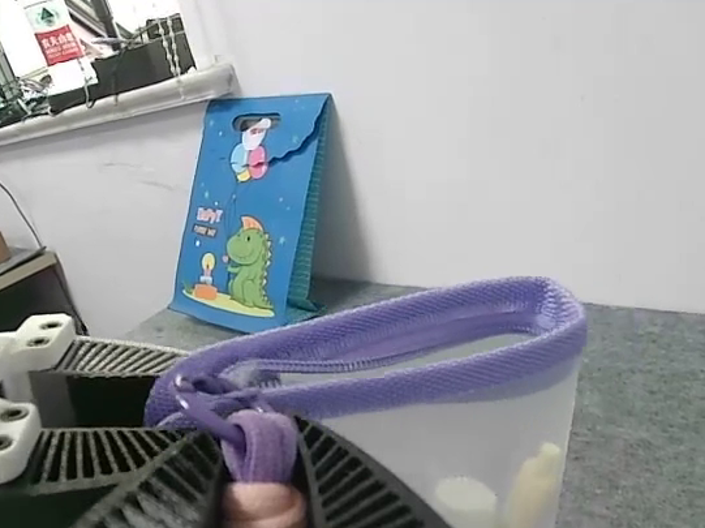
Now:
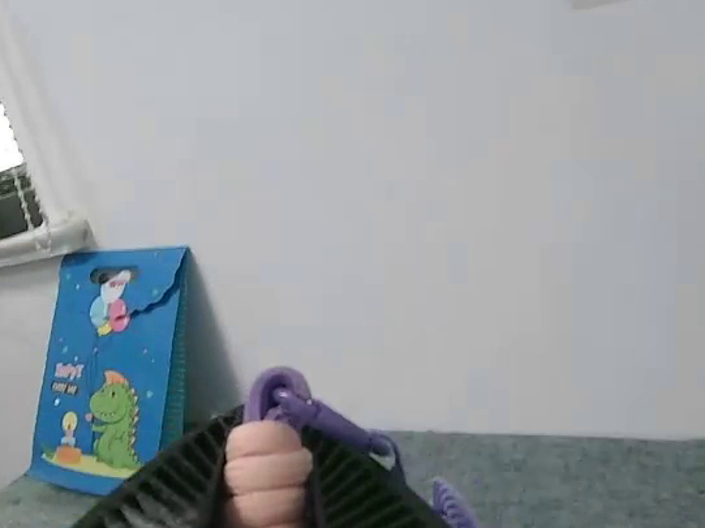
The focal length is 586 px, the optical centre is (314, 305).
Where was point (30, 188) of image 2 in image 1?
[181, 32]
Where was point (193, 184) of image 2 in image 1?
[340, 24]
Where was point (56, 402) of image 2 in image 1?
[197, 243]
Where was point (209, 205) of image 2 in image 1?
[354, 48]
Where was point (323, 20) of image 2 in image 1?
out of view
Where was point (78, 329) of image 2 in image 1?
[219, 174]
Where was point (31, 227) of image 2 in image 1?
[180, 71]
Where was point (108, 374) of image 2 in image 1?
[245, 220]
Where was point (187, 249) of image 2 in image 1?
[328, 96]
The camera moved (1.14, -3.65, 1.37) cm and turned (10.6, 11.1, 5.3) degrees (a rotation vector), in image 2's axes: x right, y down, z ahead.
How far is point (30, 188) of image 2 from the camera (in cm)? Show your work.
Same point in image 1: (181, 32)
Lens distortion: small
Without the rotation = (181, 32) rotated by (-10.6, -11.1, -5.3) degrees = (47, 160)
Disparity in y = 160 − 188 = -28 px
Pixels from centre = 160 − 305 = -145 px
Depth = (focal length × move down − pixels from centre × move ahead) ÷ disparity = (586 × (-3.65) − (-145) × 1.37) ÷ (-28) = (-2138.9 − (-198.65)) ÷ (-28) = -1940.25 ÷ (-28) = 69.3 cm
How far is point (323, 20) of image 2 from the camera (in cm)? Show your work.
Same point in image 1: out of view, so can't triangulate
Depth by eye ≈ 46.1 cm
